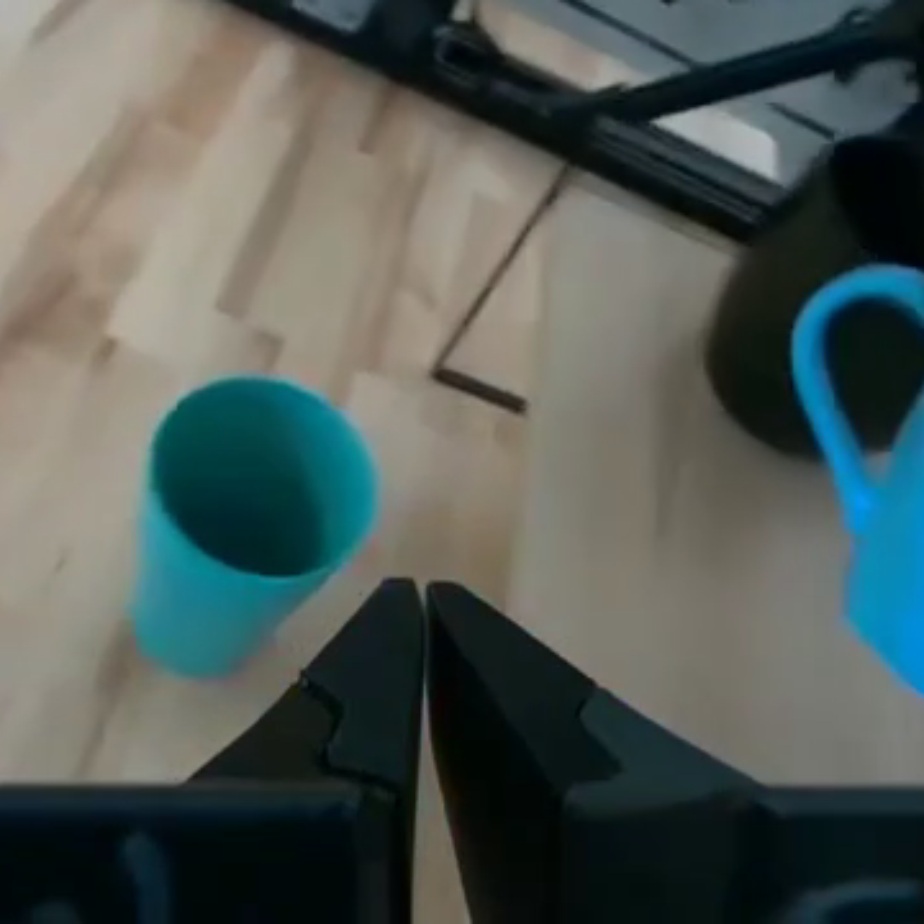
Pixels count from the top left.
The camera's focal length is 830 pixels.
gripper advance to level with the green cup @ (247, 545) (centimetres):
23.4
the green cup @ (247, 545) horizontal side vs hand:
left
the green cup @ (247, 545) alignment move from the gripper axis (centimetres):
left by 5.5; down by 9.9
